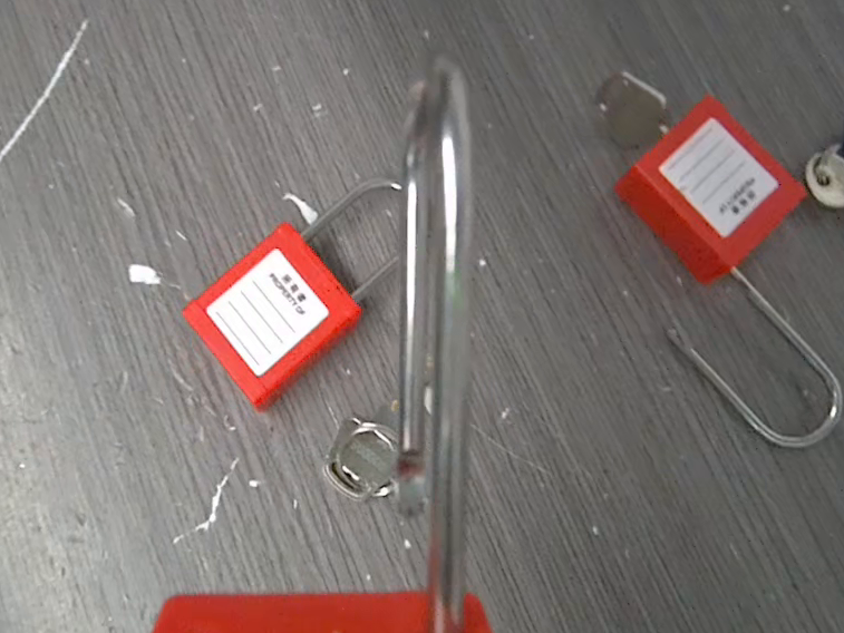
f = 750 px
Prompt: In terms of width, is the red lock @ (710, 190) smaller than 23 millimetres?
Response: no

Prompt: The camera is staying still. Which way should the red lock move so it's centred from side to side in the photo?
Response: left

